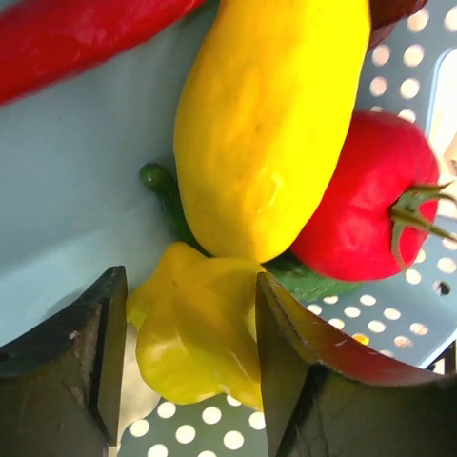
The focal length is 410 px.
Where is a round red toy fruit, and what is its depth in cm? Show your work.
Pixel: (365, 232)
Edges: (357, 281), (424, 137)
Apparent size = √((424 − 357)² + (281 − 137)²) = 159 px
Real size ≈ 6.7 cm
Depth = focal length × real size ÷ apparent size = 410 × 6.7 ÷ 159 = 17.3 cm
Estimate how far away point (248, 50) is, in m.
0.121
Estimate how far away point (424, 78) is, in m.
0.190
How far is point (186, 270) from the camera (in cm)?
14.2
